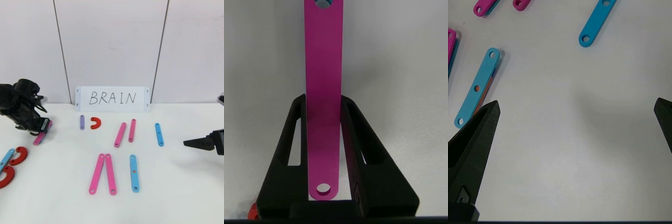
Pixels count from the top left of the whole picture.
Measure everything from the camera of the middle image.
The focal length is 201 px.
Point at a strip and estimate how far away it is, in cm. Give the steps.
Position in the image: (323, 77)
Opposite edges: (306, 100), (341, 100)
Size in the image = 341 - 306 = 35 px
Physical size ≈ 1.9 cm
Depth = focal length × physical size / size in the image = 201 × 1.9 / 35 = 10.9 cm
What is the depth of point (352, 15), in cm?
11.8
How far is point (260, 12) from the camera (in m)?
0.120
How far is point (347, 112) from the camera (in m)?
0.104
